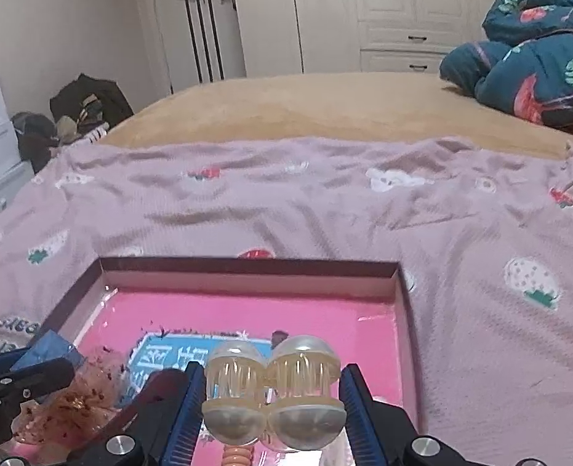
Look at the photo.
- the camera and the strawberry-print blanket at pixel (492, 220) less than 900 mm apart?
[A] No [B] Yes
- B
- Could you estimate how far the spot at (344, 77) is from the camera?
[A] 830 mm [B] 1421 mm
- B
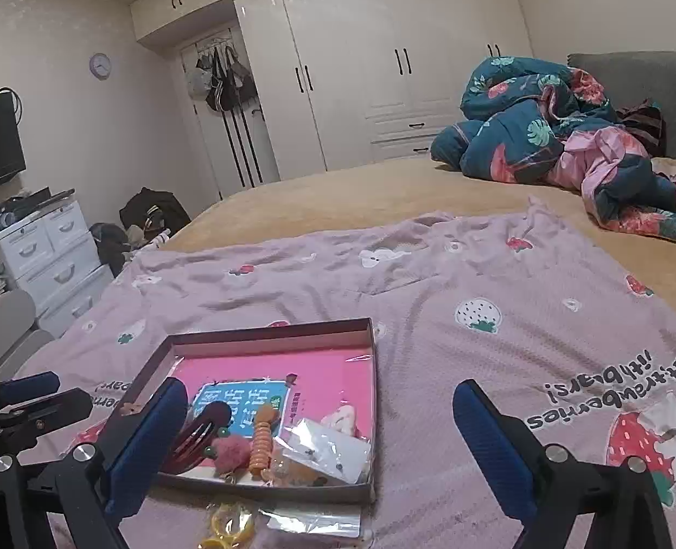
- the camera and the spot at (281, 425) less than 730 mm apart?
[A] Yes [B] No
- A
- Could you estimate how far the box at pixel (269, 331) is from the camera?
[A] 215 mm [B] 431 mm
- B
